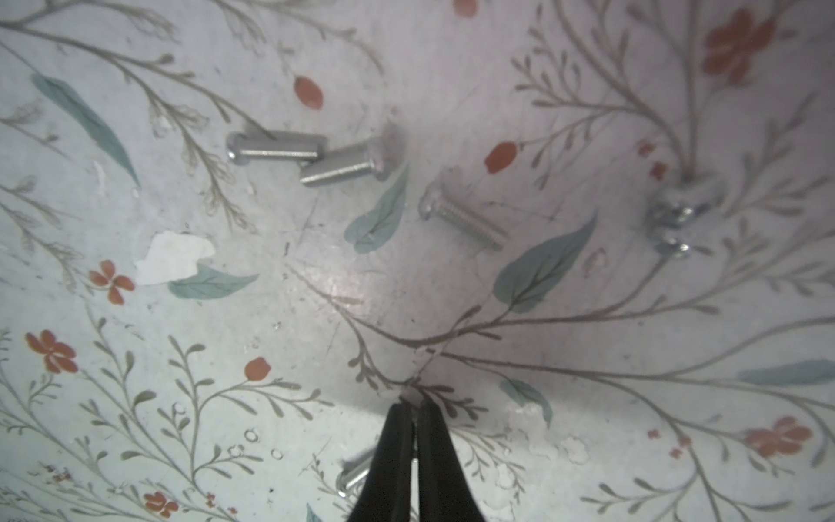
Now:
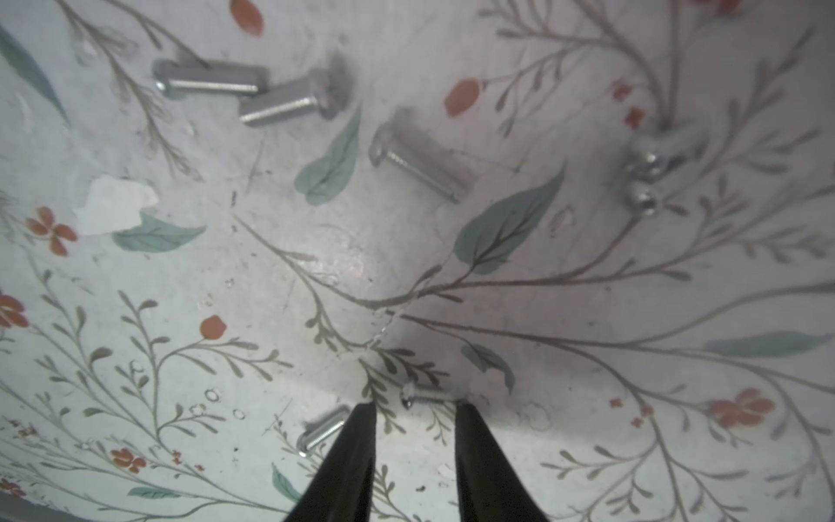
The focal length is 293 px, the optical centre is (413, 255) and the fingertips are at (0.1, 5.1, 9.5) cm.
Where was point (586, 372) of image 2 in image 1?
[623, 404]
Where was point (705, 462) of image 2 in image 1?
[747, 493]
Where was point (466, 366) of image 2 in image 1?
[505, 401]
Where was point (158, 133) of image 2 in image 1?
[220, 193]
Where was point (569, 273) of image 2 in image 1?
[603, 310]
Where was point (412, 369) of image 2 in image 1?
[452, 405]
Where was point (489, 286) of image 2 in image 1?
[526, 324]
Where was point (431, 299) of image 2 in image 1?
[470, 337]
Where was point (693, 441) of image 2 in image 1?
[734, 471]
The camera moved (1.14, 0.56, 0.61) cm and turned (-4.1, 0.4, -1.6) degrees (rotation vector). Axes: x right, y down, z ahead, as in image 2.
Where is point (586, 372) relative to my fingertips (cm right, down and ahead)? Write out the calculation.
In image 1: (623, 404)
Lens distortion: small
Corrected for the turn = (623, 404) rotated by (4.1, -0.4, 1.6) degrees = (609, 383)
Parallax in x = 609 - 586 = 23 px
Pixels from centre = 609 - 413 = 196 px
Depth = (focal length · move right - pixels from centre · move ahead) / parallax = (293 · 1.14 - 196 · 0.61) / 23 = (334.02 - 119.56) / 23 = 214.46 / 23 = 9.3 cm
Right of the camera ≈ 5.5 cm
Down from the camera ≈ 3.5 cm
From the fingertips = (right, down, depth) - fingertips = (5.5, 3.5, 9.3) - (0.1, 5.1, 9.5) = (5.4, -1.6, -0.2) cm
Between the fingers? no
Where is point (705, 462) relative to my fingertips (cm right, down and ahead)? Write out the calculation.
In image 1: (747, 493)
Lens distortion: small
Corrected for the turn = (747, 493) rotated by (4.1, -0.4, 1.6) degrees = (719, 467)
Parallax in x = 719 - 705 = 14 px
Pixels from centre = 719 - 413 = 306 px
Depth = (focal length · move right - pixels from centre · move ahead) / parallax = (293 · 1.14 - 306 · 0.61) / 14 = (334.02 - 186.66) / 14 = 147.36 / 14 = 10.5 cm
Right of the camera ≈ 10.5 cm
Down from the camera ≈ 7.0 cm
From the fingertips = (right, down, depth) - fingertips = (10.5, 7.0, 10.5) - (0.1, 5.1, 9.5) = (10.4, 1.9, 1.0) cm
Between the fingers? no
